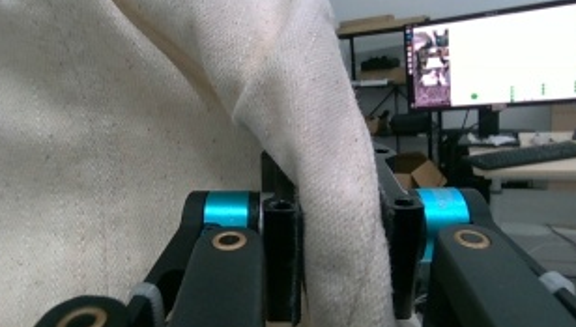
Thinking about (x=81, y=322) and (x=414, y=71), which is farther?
(x=414, y=71)

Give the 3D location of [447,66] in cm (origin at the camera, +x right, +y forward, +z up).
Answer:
(64.1, 163.1, 39.0)

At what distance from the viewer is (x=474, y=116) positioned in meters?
2.986

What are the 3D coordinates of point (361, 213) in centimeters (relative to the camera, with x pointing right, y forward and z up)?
(1.5, 8.2, -1.0)

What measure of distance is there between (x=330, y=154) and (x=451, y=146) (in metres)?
2.844

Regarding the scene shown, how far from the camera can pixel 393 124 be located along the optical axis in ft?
10.252

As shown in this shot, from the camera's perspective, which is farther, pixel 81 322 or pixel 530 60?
pixel 530 60

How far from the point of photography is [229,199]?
0.089m

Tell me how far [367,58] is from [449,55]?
1805 millimetres

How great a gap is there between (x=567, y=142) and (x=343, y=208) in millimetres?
1702

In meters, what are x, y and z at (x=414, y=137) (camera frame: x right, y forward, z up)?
(0.961, 3.108, 0.200)

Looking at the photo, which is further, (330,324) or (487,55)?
(487,55)

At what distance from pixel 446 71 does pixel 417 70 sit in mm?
110

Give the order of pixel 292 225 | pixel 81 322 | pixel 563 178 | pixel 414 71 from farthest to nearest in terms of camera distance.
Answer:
pixel 414 71 → pixel 563 178 → pixel 292 225 → pixel 81 322

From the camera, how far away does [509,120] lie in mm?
2585

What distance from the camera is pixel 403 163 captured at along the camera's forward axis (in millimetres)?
2875

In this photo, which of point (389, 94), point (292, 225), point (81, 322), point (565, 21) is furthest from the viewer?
point (389, 94)

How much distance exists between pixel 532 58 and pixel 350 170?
1.713m

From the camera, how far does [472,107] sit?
1.633 metres

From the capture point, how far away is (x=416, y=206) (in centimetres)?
8.4

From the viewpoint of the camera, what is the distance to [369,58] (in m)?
3.357

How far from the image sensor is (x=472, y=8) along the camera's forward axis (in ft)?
9.098
